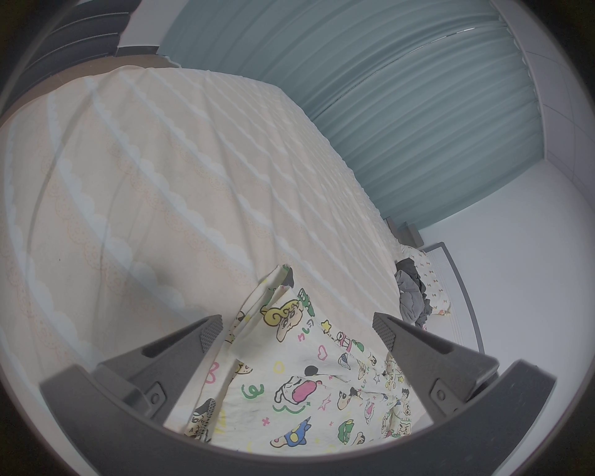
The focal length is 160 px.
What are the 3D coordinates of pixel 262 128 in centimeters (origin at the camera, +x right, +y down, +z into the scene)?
(-8.6, -28.2, 35.8)

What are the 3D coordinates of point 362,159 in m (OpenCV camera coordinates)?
(0.572, -0.687, 1.252)

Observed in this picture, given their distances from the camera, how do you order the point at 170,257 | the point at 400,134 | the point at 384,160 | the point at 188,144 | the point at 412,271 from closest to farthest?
the point at 170,257
the point at 188,144
the point at 412,271
the point at 400,134
the point at 384,160

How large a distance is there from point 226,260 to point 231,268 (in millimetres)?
10

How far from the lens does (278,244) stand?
23.4 cm

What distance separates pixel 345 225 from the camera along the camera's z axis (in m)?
0.486

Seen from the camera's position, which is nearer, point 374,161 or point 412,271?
point 412,271

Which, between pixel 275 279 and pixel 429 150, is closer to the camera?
pixel 275 279

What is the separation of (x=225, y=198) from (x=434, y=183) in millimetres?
1860

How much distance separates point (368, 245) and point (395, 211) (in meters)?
1.382

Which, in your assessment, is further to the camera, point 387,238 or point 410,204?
point 410,204

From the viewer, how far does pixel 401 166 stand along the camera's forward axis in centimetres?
121.7

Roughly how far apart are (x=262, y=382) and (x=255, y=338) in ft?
0.157

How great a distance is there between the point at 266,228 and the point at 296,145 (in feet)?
1.222

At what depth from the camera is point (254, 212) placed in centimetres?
22.4

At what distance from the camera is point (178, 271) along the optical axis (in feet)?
0.397

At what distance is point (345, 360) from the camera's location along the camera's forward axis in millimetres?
199

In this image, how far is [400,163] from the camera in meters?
1.200

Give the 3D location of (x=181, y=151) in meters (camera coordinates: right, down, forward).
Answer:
(-0.150, -0.113, 0.165)

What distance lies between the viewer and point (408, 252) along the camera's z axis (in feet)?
4.170

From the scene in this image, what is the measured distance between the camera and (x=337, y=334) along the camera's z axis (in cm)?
22.6

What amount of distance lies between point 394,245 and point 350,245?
97.4 centimetres

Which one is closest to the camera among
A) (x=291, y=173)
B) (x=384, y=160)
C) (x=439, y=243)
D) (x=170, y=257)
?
(x=170, y=257)
